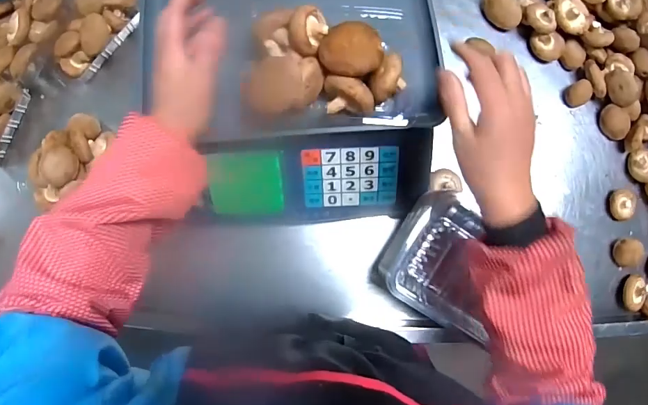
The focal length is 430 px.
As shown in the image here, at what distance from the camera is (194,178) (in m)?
0.35

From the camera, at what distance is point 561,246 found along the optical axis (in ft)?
0.98

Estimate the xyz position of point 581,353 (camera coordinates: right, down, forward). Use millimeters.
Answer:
(221, 118, 295)

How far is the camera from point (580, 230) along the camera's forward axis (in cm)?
55.2

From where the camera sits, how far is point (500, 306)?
320mm

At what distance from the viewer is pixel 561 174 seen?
0.56 meters

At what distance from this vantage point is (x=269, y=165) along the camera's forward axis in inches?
19.05

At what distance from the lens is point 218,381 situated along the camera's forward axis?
0.792ft

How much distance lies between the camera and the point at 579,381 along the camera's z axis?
11.57 inches

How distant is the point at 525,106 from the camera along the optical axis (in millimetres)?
310
